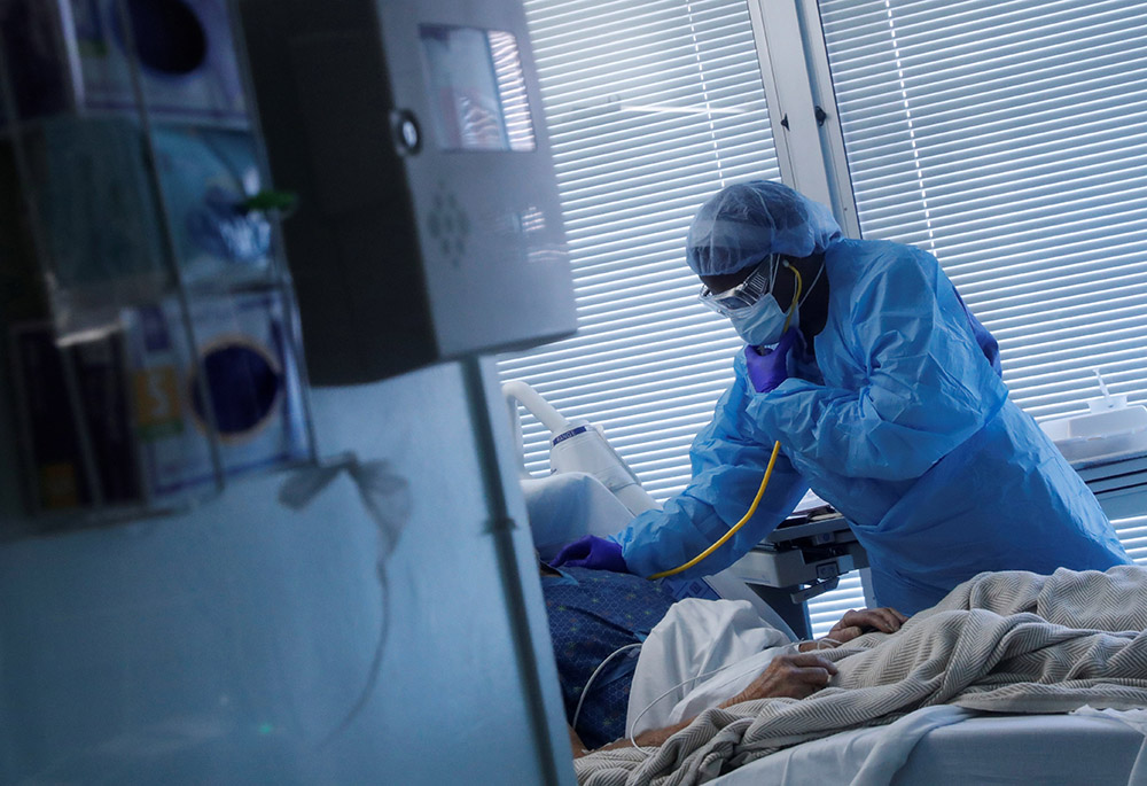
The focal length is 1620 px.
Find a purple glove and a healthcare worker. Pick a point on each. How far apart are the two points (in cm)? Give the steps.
Purple glove: pixel (592, 554), depth ~ 307.9 cm
Healthcare worker: pixel (858, 414), depth ~ 275.2 cm
Gap in the image plane ~ 52.5 cm
Depth gap = 307.9 - 275.2 = 32.7 cm
Distance = sqrt(gap in the image plane**2 + depth gap**2) = sqrt(52.5**2 + 32.7**2) = 61.9 cm
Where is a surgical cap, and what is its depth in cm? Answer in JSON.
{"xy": [756, 227], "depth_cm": 290.4}
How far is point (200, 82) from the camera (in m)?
1.512
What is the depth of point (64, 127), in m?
1.457
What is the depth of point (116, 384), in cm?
145.8
